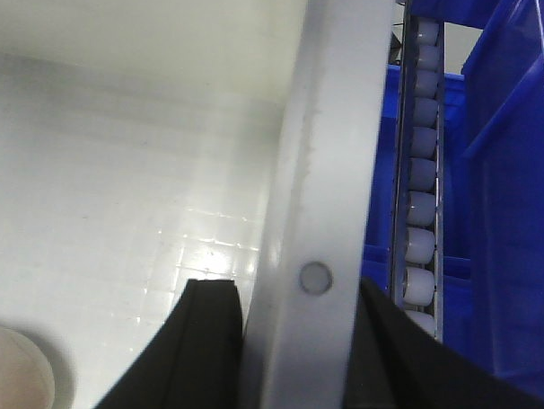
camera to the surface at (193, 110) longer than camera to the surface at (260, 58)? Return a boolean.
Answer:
true
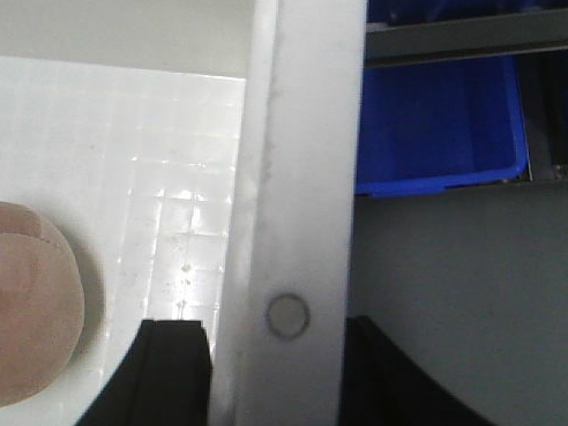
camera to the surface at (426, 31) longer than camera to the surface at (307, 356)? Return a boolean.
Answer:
true
